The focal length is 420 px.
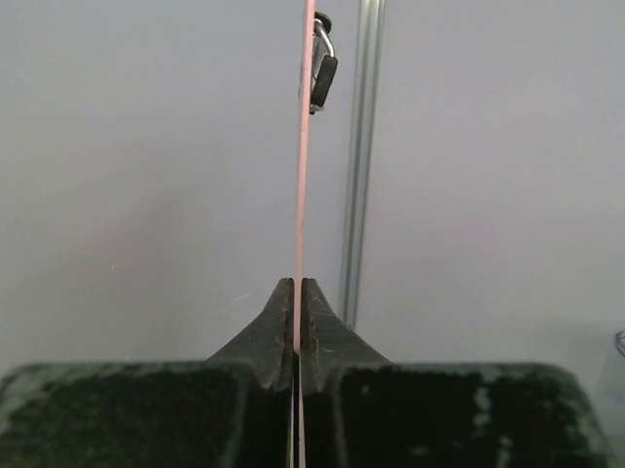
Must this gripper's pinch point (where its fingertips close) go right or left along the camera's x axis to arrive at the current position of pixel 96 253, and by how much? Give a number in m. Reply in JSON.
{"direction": "left", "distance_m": 0.172}

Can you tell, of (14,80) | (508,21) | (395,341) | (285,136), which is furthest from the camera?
(395,341)

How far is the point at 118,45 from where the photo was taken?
31.5cm

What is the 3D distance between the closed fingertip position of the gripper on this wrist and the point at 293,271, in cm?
49.5

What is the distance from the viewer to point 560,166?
621mm

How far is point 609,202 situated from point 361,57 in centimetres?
43.1

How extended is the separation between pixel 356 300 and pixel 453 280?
0.200 meters

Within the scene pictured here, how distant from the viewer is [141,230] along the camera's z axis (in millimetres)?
372

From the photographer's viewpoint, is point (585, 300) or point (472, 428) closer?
point (472, 428)

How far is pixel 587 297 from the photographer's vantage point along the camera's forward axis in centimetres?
65.9

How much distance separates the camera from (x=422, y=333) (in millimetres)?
816

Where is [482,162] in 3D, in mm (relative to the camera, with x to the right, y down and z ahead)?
(270, -114, 668)

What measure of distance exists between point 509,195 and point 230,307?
46.3 cm

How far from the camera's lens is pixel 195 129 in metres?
0.403

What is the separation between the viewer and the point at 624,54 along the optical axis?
548 mm

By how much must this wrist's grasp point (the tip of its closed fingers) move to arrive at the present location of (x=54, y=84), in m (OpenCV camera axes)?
(-0.173, -0.121, 0.132)

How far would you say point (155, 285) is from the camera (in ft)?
1.318

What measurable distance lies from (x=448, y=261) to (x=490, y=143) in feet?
0.699

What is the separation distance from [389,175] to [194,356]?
1.486 ft

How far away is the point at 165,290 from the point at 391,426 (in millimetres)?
414

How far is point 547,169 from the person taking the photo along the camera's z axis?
0.630m

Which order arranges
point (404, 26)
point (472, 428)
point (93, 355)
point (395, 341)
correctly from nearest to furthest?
point (472, 428) < point (93, 355) < point (404, 26) < point (395, 341)

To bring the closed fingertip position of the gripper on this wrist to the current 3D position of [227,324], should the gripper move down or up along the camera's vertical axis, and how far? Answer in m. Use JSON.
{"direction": "down", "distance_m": 0.094}

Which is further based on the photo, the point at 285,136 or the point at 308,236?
the point at 308,236

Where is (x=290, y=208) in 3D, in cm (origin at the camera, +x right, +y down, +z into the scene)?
(-3.1, -3.6, 59.3)

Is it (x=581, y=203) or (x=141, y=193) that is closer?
(x=141, y=193)

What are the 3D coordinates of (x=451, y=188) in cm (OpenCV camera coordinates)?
(23.2, -7.6, 70.3)
